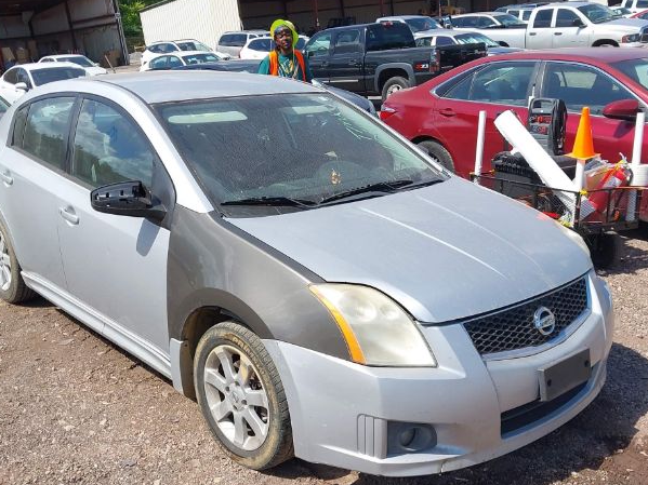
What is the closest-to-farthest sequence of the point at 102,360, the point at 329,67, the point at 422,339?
1. the point at 422,339
2. the point at 102,360
3. the point at 329,67

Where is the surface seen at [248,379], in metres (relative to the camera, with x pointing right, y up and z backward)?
(-0.33, -0.59, -3.21)

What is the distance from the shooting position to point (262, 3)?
44.9 meters

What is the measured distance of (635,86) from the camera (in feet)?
21.3

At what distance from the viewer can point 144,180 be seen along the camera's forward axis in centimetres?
377

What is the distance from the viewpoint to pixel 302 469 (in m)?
3.36

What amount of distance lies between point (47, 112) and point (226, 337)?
2.37 metres

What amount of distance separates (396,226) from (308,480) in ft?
3.95

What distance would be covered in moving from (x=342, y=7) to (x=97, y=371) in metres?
45.4

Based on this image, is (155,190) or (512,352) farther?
(155,190)

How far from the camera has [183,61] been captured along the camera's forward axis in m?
20.9

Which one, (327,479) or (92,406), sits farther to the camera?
(92,406)

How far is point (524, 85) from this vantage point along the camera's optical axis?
721 centimetres

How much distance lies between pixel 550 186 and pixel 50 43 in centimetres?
4226

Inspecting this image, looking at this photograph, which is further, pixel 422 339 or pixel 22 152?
pixel 22 152

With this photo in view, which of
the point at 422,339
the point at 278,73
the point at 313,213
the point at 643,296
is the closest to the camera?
the point at 422,339

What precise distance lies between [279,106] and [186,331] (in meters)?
1.47

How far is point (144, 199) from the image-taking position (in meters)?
3.57

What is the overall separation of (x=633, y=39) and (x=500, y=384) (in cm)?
2031

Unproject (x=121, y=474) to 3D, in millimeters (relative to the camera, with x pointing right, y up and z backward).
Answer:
(-927, -1066, -3355)

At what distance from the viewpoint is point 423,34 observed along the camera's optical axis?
75.2 ft

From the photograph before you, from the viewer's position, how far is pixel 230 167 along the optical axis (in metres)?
3.70

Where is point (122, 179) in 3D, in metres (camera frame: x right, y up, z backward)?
(-1.05, 0.33, -3.90)
